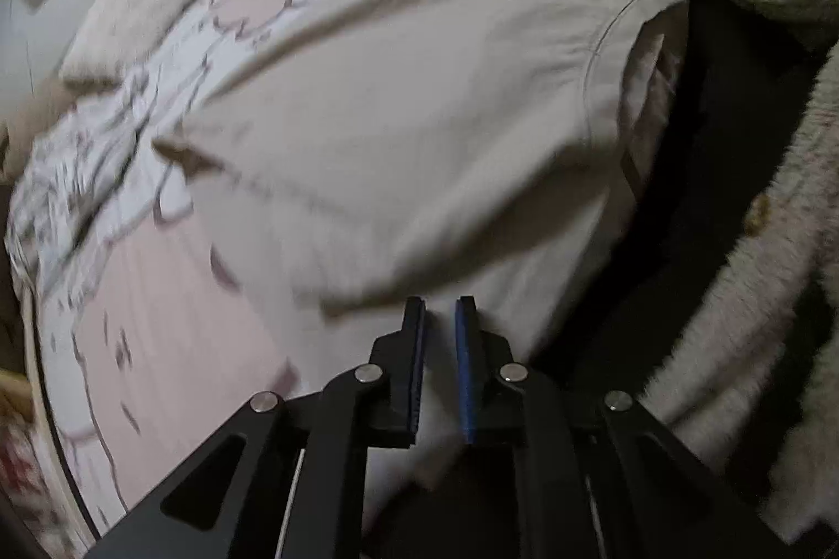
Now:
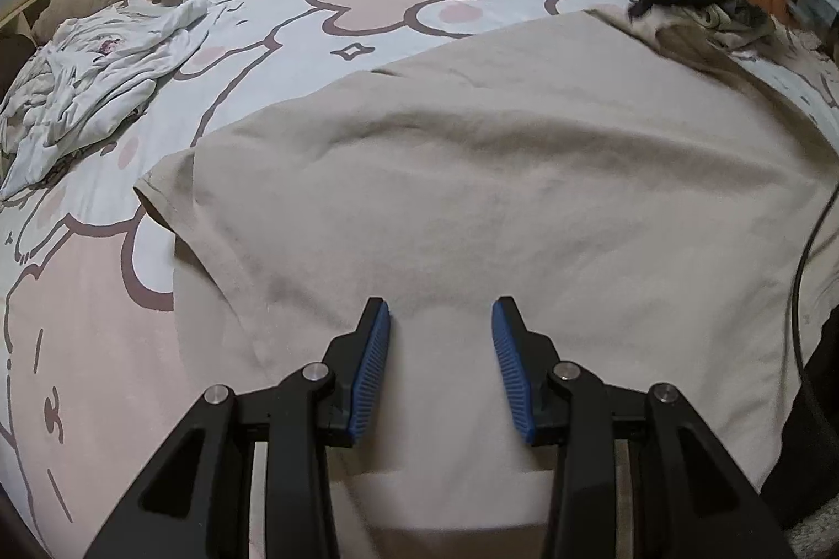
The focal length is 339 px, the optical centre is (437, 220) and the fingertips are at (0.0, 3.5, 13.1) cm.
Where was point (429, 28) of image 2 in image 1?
[301, 3]
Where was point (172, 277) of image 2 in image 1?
[191, 195]
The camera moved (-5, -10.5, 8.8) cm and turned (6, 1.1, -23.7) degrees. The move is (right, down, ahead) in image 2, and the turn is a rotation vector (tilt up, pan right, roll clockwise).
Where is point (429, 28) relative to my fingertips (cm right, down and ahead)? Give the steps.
Match in image 1: (301, 3)
Lens distortion: too large to triangulate
Estimated depth ≈ 25.3 cm
Right of the camera ≈ -0.7 cm
Down from the camera ≈ -16.3 cm
From the fingertips = (right, down, depth) - fingertips = (-0.7, -16.3, 25.3) - (0.0, 3.5, 13.1) = (-0.7, -19.8, 12.2) cm
Between the fingers? no
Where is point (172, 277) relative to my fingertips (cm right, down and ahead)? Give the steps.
Match in image 1: (191, 195)
Lens distortion: too large to triangulate
Estimated depth ≈ 12.9 cm
Right of the camera ≈ -13.2 cm
Down from the camera ≈ 2.8 cm
From the fingertips = (right, down, depth) - fingertips = (-13.2, 2.8, 12.9) - (0.0, 3.5, 13.1) = (-13.2, -0.7, -0.2) cm
Between the fingers? no
